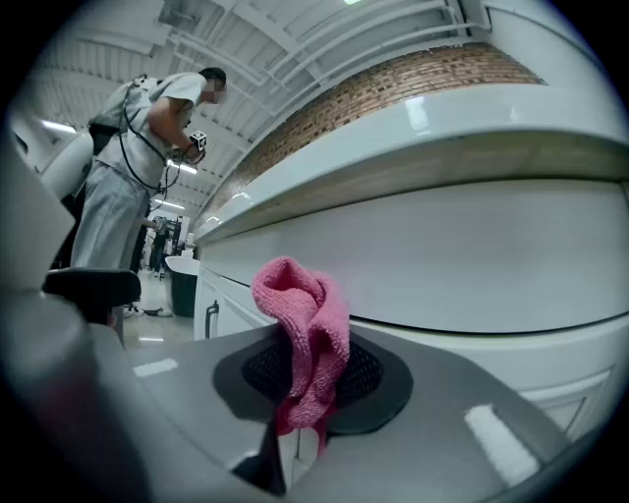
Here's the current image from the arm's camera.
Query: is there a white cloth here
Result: No.
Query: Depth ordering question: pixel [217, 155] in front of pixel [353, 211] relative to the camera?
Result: No.
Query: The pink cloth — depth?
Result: Somewhere near 0.083m.
